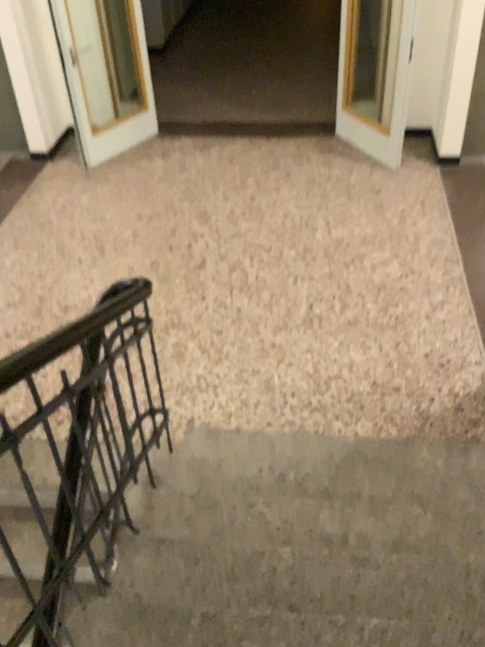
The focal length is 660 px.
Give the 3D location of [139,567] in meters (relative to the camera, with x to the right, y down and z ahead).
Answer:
(-0.34, 0.81, 2.18)

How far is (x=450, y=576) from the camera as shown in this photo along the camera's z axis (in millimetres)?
2117

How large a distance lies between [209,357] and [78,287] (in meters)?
1.17

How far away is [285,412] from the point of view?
11.5 ft

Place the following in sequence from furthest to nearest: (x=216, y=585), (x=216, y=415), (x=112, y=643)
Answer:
(x=216, y=415) > (x=216, y=585) > (x=112, y=643)

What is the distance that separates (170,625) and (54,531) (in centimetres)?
61

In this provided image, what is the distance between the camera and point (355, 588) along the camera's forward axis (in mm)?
2048

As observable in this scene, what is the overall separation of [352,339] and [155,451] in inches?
59.9

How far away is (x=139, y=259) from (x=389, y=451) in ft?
7.99

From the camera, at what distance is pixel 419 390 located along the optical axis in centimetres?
358

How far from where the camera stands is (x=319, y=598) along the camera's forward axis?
2.00 meters

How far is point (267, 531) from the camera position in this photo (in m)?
2.40

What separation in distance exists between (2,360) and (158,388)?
0.76 m

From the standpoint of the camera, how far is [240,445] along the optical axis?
3.11m

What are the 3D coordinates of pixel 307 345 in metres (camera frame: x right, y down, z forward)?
(0.39, 0.13, 3.95)

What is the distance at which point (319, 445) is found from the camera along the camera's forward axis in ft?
10.2

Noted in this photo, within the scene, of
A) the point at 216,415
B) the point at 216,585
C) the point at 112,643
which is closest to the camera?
the point at 112,643

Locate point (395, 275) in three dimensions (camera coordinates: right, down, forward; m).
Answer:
(1.04, -0.33, 4.45)

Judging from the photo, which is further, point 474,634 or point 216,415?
point 216,415

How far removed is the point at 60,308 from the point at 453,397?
2508 mm

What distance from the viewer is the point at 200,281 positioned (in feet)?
14.8
